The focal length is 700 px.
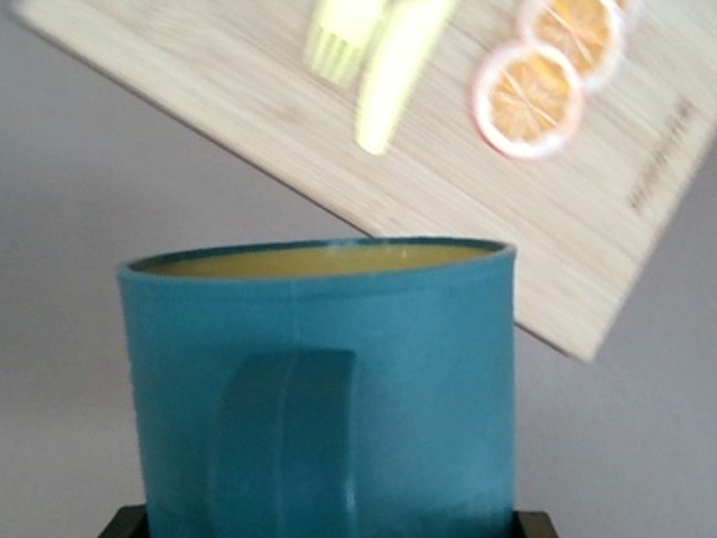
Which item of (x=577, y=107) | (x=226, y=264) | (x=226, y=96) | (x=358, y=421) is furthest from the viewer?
(x=577, y=107)

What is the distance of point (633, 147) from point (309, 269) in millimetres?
270

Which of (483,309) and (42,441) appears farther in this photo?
(42,441)

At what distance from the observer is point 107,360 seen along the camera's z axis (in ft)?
1.097

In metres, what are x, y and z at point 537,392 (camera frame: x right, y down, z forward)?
(0.102, 0.070, 0.393)

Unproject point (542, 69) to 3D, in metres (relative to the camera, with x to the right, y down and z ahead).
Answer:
(0.094, -0.101, 0.356)

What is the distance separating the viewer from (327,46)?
0.333 m

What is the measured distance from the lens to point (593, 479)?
0.407 meters

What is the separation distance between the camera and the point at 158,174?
335 mm

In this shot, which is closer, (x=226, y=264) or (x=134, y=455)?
(x=226, y=264)

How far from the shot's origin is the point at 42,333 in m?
0.327

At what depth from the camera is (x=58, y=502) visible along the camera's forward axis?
1.093 ft

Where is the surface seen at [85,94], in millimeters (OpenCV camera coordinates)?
(-124, -79, 325)

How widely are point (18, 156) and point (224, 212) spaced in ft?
0.308

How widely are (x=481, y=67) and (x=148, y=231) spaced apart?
18.2 centimetres

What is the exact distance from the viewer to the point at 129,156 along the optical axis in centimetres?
33.1

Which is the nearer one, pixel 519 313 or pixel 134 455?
pixel 134 455

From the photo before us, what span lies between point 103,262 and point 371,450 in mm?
256

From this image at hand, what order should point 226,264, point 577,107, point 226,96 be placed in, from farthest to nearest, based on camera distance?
point 577,107 → point 226,96 → point 226,264

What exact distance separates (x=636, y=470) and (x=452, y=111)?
243mm

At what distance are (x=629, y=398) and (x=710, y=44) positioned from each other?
8.15 inches

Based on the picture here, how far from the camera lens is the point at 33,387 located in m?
0.327

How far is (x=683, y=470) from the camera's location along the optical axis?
42.4 centimetres
